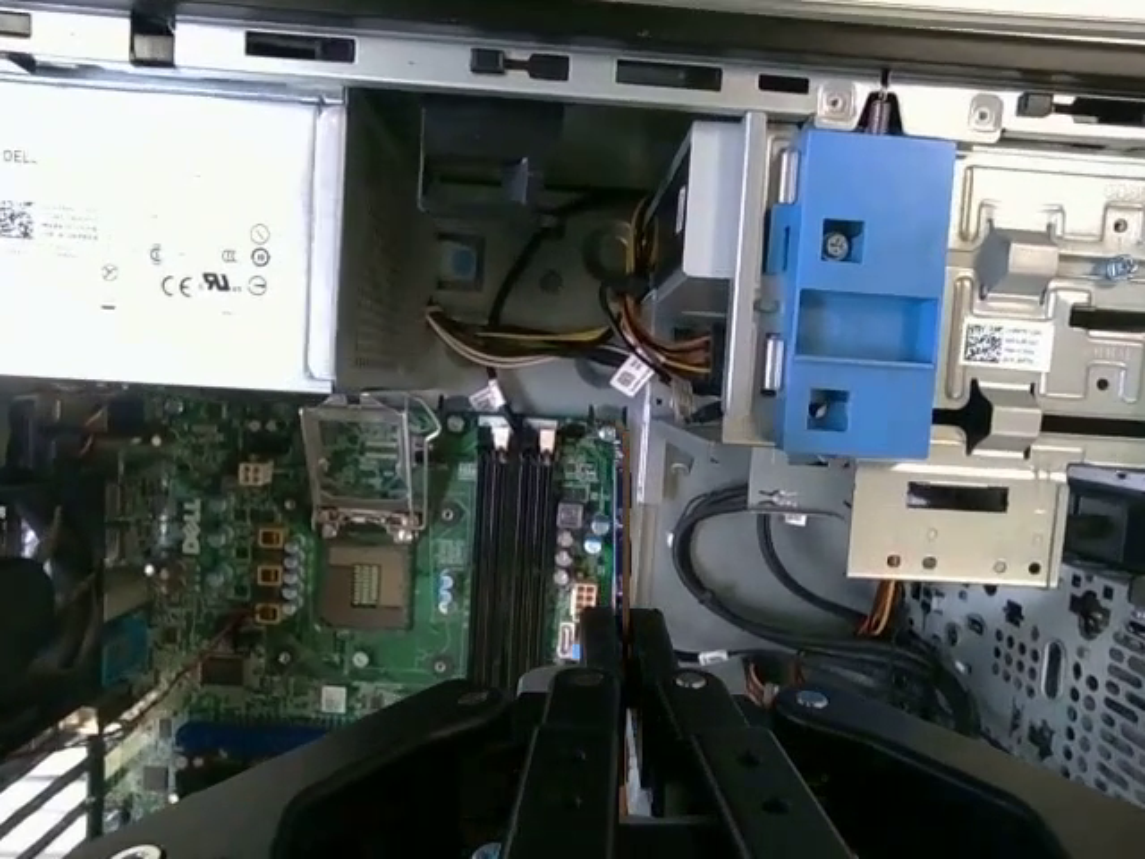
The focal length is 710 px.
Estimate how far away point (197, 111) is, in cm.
18.3
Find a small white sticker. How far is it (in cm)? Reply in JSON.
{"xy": [1004, 344], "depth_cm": 19.1}
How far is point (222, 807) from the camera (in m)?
0.08
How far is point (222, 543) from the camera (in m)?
0.33
